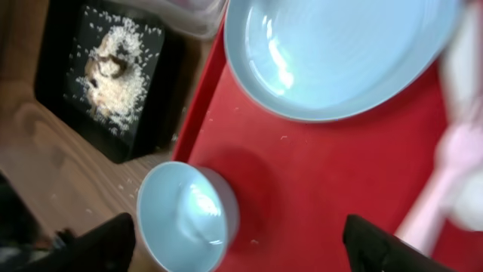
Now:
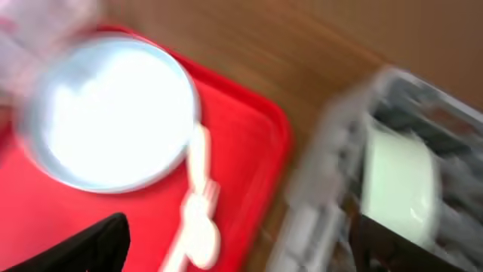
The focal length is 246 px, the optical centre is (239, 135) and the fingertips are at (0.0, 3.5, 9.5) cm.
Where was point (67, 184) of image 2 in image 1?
[269, 110]
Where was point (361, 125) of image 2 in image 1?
out of view
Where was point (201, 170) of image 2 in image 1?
[470, 83]
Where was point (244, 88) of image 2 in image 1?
out of view
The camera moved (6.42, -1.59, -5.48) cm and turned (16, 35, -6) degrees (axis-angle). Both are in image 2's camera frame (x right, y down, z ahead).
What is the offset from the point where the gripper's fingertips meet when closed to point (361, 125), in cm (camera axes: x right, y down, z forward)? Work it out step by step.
In image 1: out of view, so can't triangulate
Depth ≈ 24.4 cm
Right of the camera ≈ 12.3 cm
Down from the camera ≈ -1.0 cm
From the fingertips = (right, down, depth) − fingertips = (12.3, -1.0, 24.4) − (0.0, 3.5, 9.5) = (12.3, -4.5, 14.9) cm
Between the fingers? no
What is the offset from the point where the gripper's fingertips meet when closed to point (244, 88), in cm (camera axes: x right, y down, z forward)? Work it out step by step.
In image 1: out of view, so can't triangulate
Depth ≈ 31.5 cm
Right of the camera = (x − centre x) × depth / focal length = (244 − 239) × 31.5 / 246 = 0.6 cm
Down from the camera = (y − centre y) × depth / focal length = (88 − 135) × 31.5 / 246 = -6.0 cm
From the fingertips = (right, down, depth) − fingertips = (0.6, -6.0, 31.5) − (0.0, 3.5, 9.5) = (0.6, -9.5, 22.0) cm
Between the fingers? no
